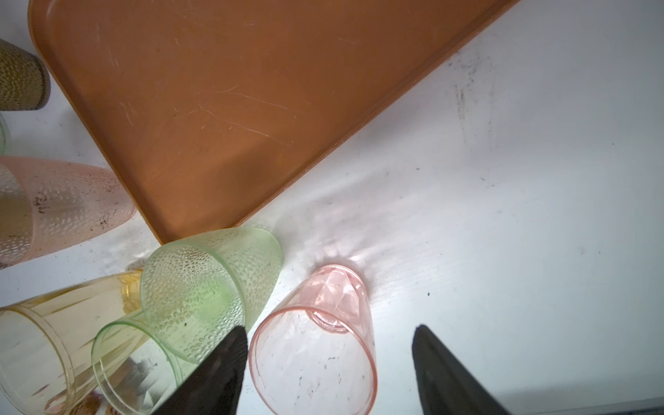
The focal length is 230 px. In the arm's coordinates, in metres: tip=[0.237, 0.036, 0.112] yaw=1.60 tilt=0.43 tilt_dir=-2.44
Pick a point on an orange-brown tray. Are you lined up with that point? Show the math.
Orange-brown tray: at (215, 94)
Going straight down, the gripper lands at: (362, 253)
Offset right in the image ≈ -0.122 m
Offset up in the image ≈ 0.122 m
Image right, in the arm's axes = (cos(yaw), sin(yaw)) = (cos(1.60), sin(1.60)) = (-0.029, 1.000)
Image up, in the arm's axes = (-sin(yaw), cos(yaw)) = (-1.000, -0.029)
Move = offset right × image right + offset up × image up = -0.122 × (-0.029, 1.000) + 0.122 × (-1.000, -0.029) = (-0.118, -0.126) m
Goal = tip + move = (0.237, 0.036) + (-0.118, -0.126) = (0.119, -0.090) m
Distance to move = √((-0.118)² + (-0.126)²) = 0.173 m
Lined up (within 0.02 m)? 0.173 ≥ 0.02, so no
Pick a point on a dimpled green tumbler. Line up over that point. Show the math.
Dimpled green tumbler: at (190, 312)
Going straight down, the gripper lands at: (362, 253)
Offset right in the image ≈ -0.114 m
Offset up in the image ≈ -0.031 m
Image right, in the arm's axes = (cos(yaw), sin(yaw)) = (cos(1.60), sin(1.60)) = (-0.029, 1.000)
Image up, in the arm's axes = (-sin(yaw), cos(yaw)) = (-1.000, -0.029)
Move = offset right × image right + offset up × image up = -0.114 × (-0.029, 1.000) + (-0.031) × (-1.000, -0.029) = (0.034, -0.113) m
Goal = tip + move = (0.237, 0.036) + (0.034, -0.113) = (0.271, -0.077) m
Distance to move = √(0.034² + (-0.113)²) = 0.118 m
Lined up already (within 0.02 m)? 0.118 ≥ 0.02, so no
